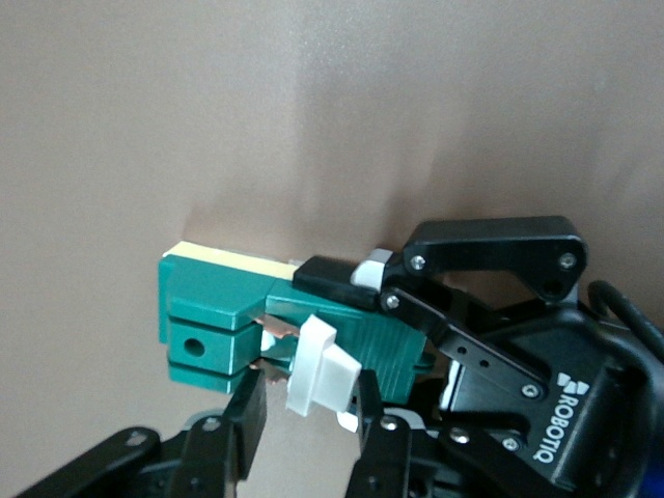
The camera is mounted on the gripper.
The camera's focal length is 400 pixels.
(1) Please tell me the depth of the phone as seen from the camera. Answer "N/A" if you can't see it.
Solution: N/A
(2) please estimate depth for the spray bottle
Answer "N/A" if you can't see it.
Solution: N/A
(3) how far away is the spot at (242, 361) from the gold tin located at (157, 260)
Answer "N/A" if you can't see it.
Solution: N/A
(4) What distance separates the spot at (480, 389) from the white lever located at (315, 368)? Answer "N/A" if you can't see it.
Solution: about 0.063 m
